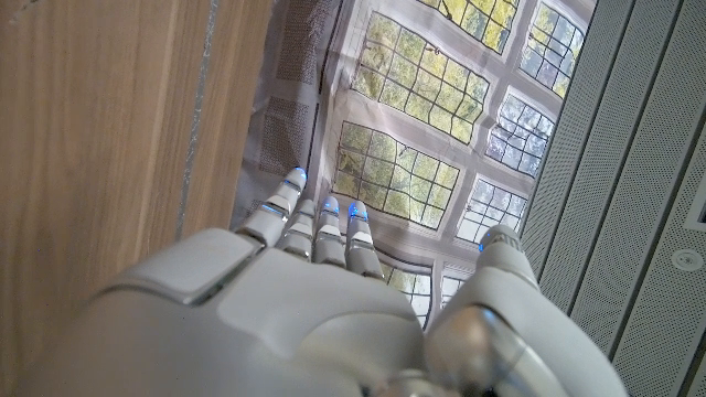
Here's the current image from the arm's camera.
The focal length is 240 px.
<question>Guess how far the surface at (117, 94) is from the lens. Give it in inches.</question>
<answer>7.7 inches.</answer>
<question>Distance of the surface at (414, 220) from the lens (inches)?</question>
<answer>24.0 inches.</answer>
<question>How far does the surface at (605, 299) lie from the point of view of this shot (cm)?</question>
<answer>108.1 centimetres.</answer>
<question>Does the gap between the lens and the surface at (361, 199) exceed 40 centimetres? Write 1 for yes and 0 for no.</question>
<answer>1</answer>
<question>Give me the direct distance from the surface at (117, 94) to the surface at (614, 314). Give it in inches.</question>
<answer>63.8 inches.</answer>
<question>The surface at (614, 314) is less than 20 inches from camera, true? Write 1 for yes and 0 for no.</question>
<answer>0</answer>
